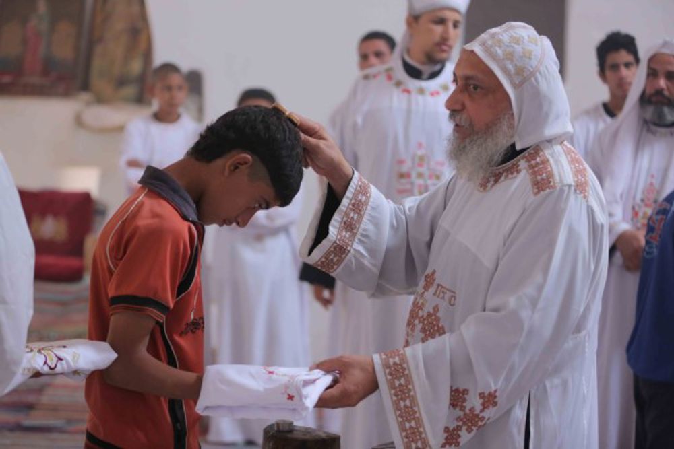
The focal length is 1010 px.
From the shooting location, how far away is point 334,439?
2352mm

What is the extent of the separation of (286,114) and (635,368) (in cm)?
216

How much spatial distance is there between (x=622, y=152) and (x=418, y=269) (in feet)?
8.42

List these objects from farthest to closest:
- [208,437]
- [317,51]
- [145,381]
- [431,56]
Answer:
[317,51]
[208,437]
[431,56]
[145,381]

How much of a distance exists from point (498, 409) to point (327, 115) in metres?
6.62

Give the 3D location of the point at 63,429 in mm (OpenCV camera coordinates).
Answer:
(-1598, 1199, 5867)

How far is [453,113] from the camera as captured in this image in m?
2.86

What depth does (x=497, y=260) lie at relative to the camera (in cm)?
259

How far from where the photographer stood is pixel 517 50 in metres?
2.71

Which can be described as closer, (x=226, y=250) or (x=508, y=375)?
(x=508, y=375)

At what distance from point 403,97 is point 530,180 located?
2285mm

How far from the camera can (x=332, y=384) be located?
95.1 inches

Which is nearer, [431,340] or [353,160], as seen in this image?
[431,340]

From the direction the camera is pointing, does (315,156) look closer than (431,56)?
Yes

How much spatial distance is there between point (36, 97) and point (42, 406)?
4157 millimetres

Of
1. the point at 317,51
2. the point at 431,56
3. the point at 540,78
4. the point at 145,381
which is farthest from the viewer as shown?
the point at 317,51

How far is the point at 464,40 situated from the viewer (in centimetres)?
848

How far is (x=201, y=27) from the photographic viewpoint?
9.24 metres

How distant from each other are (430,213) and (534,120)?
491mm

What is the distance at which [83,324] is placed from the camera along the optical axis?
8.48 m

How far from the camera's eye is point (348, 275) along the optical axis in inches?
117

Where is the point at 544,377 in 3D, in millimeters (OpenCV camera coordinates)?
(529, 389, 2557)

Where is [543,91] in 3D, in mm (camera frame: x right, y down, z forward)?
(552, -357, 2689)
